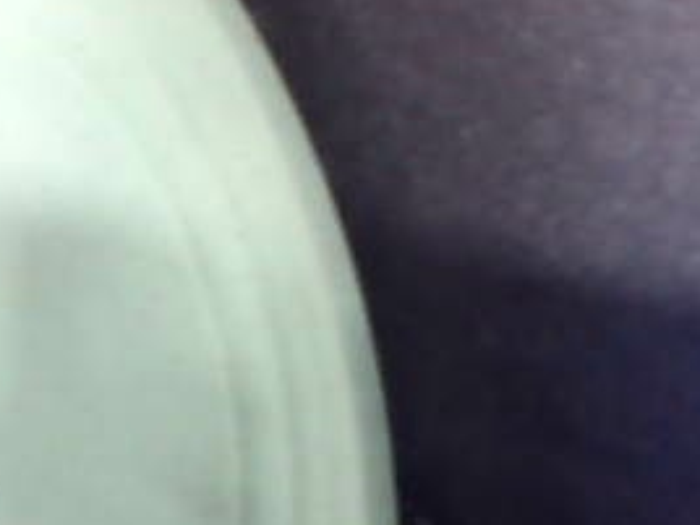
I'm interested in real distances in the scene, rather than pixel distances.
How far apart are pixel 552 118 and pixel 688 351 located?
0.091ft

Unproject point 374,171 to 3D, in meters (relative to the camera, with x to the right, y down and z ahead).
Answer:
(0.003, -0.011, 0.139)

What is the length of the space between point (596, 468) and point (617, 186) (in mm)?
30

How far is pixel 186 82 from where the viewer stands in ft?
0.440

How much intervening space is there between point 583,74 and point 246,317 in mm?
45

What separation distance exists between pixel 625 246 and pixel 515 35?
25 mm

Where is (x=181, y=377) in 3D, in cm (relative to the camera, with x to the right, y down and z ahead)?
(-2.0, 1.4, 14.4)

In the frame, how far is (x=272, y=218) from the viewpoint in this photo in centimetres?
12.9

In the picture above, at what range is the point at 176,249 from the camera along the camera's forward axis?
14.2 centimetres

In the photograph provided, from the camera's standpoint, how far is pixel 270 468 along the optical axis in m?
0.137

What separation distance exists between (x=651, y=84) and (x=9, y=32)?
7.9 cm

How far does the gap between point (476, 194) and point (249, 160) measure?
0.083 ft

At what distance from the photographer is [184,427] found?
14.4 centimetres

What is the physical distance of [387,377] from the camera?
0.460 ft

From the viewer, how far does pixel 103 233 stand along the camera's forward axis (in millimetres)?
147

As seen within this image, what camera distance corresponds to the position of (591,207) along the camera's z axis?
0.130 meters

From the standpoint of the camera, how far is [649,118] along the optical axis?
127 millimetres

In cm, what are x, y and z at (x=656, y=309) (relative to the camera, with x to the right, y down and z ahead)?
(3.1, 0.5, 12.7)
